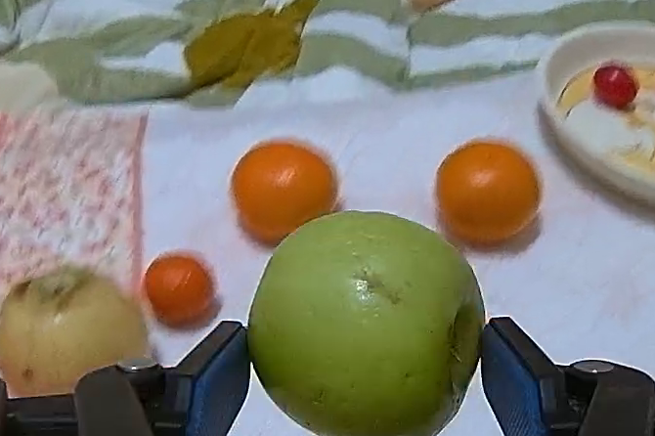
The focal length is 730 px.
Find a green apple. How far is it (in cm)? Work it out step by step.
Location: (369, 312)
Edges: (256, 290), (474, 366)
Apparent span = sqrt((474 - 256)^2 + (366 - 290)^2) = 231 px
Real span ≈ 4.6 cm
Depth = focal length * real span / apparent span = 730 * 4.6 / 231 = 14.5 cm
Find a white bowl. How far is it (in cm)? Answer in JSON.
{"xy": [630, 43], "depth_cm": 53.6}
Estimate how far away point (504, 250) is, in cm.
40.0
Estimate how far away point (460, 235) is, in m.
0.40
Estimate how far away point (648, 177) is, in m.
0.40
